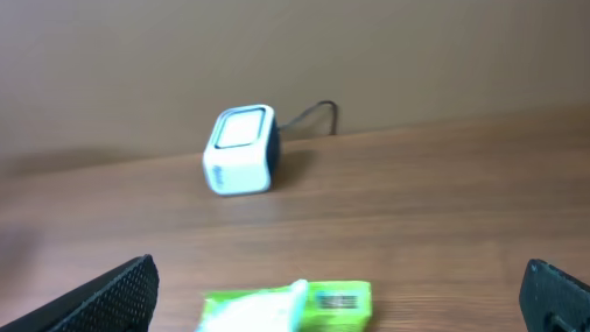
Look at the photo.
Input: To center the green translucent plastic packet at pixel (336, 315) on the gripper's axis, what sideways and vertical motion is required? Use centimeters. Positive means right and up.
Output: [-0.3, -17.7]
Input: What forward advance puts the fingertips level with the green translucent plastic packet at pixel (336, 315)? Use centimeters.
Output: 13.8
